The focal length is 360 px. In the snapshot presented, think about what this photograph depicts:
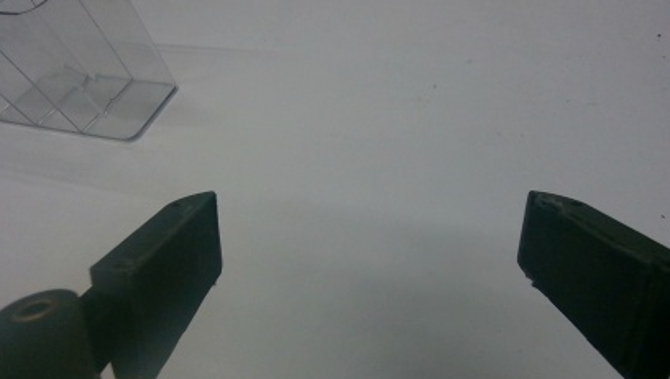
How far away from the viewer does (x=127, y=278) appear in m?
0.06

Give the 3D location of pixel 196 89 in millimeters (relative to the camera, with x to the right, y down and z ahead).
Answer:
(-99, -72, 255)

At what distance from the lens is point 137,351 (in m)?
0.06

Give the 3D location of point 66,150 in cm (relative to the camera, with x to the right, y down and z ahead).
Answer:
(-17.7, -2.6, 23.4)

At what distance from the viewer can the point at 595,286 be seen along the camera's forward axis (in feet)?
0.23

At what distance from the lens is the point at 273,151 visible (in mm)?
211

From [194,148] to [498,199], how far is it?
0.18m

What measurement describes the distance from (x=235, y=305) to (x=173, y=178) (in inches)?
3.60

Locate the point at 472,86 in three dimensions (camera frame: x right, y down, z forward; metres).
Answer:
(0.087, -0.066, 0.225)

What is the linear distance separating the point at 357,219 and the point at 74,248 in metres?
0.15

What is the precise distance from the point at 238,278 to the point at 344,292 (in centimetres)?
5.0

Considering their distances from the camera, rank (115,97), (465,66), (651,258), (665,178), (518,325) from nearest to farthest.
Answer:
(651,258) → (518,325) → (665,178) → (115,97) → (465,66)

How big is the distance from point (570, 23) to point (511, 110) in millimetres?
106

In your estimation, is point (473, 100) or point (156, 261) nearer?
point (156, 261)

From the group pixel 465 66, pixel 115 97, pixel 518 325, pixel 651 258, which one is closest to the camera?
pixel 651 258

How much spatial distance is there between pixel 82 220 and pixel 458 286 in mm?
199

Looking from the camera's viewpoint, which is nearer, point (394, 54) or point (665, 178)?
point (665, 178)

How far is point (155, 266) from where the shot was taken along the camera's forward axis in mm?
66

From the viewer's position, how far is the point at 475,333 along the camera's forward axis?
0.14 m

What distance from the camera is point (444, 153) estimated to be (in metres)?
0.20

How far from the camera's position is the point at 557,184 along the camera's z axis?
0.18 m

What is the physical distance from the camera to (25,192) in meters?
0.21

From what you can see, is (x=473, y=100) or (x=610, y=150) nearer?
(x=610, y=150)
